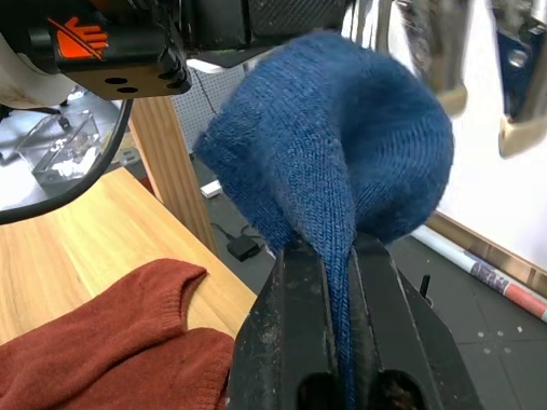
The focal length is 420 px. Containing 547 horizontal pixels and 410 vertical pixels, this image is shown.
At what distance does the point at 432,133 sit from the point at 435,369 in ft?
0.197

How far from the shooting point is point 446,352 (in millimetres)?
63

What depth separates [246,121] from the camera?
0.094 meters

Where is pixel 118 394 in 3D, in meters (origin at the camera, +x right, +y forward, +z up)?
(-0.105, 0.289, -0.128)

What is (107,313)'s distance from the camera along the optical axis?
35.3 centimetres

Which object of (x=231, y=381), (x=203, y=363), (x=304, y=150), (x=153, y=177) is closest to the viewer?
(x=231, y=381)

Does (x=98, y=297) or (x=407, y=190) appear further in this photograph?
(x=98, y=297)

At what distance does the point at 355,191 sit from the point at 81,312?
33.0cm

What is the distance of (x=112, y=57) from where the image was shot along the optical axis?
0.112 m

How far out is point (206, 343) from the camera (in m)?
0.302

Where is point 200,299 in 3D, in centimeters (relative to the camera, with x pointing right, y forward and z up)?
(-6.0, 34.8, -7.7)

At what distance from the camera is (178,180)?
49.8cm

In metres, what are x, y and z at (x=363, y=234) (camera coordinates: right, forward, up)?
(0.018, 0.085, -0.006)

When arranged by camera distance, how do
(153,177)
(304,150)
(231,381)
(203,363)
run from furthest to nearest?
(153,177) → (203,363) → (304,150) → (231,381)

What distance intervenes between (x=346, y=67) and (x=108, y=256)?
384 millimetres

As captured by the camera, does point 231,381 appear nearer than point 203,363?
Yes

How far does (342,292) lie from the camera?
75 millimetres

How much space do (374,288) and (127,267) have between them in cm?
37.2

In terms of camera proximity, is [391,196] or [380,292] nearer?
[380,292]

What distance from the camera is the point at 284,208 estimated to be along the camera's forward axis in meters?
0.092

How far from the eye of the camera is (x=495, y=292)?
1152mm

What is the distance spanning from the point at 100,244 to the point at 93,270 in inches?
1.49
